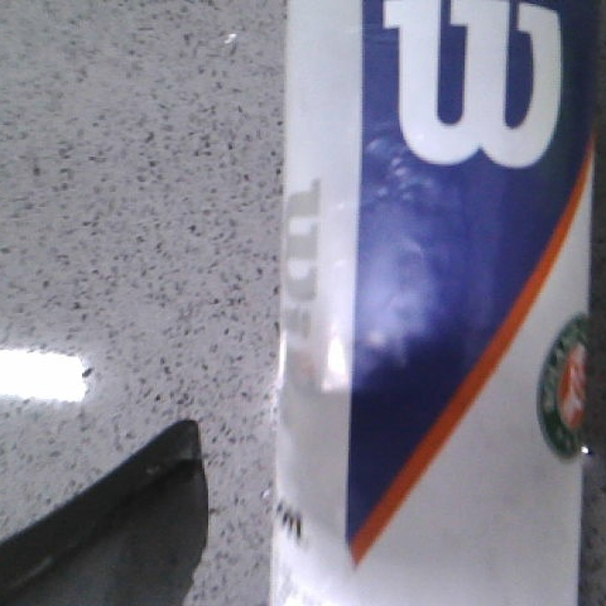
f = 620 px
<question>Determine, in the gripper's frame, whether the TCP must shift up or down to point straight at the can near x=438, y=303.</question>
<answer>up</answer>
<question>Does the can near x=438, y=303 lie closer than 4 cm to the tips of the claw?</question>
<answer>yes</answer>
